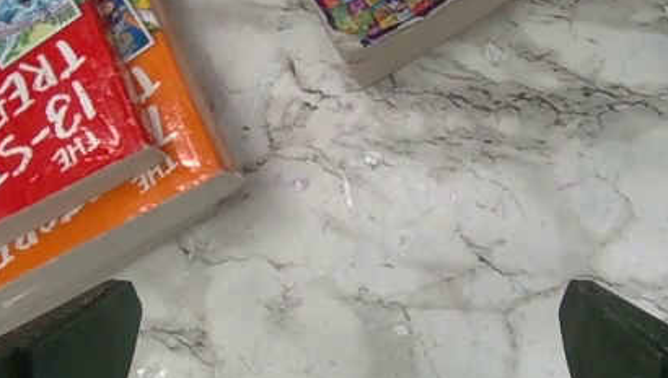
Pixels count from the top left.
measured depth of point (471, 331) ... 0.281 m
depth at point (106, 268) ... 0.314 m
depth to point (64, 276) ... 0.298 m
